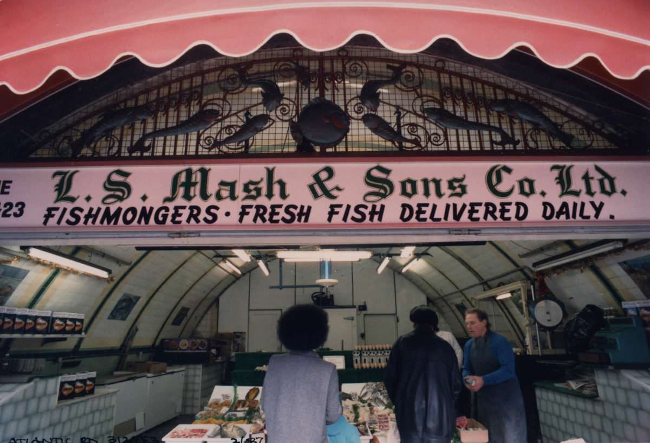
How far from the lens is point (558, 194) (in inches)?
131

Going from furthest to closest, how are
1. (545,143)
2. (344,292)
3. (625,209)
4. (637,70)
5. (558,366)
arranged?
(344,292)
(558,366)
(545,143)
(625,209)
(637,70)

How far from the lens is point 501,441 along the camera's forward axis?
461 cm

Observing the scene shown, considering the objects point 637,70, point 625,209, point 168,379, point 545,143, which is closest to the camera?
point 637,70

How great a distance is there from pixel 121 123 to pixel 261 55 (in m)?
1.44

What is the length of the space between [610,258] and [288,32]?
6.19m

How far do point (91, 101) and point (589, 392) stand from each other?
292 inches

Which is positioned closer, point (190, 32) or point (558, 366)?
point (190, 32)

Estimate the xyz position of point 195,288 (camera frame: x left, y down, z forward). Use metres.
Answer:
(3.93, 2.02, 12.84)

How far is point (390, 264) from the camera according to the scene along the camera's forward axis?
16375 mm

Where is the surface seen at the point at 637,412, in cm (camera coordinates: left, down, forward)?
(-381, 232, 516)

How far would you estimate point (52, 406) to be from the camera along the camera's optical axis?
242 inches

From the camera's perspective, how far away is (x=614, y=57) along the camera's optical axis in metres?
2.08

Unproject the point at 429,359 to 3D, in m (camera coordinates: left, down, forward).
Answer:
(-1.01, 1.33, 4.09)

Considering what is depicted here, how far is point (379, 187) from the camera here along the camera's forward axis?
3.35 meters

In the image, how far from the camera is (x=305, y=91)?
4.00 m

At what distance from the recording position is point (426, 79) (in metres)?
4.47

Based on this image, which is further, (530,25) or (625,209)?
(625,209)

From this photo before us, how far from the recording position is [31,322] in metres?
6.26

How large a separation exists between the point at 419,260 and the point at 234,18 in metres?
12.0

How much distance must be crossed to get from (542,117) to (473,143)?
0.96 metres

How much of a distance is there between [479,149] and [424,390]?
230cm

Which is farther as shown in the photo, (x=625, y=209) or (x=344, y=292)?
(x=344, y=292)
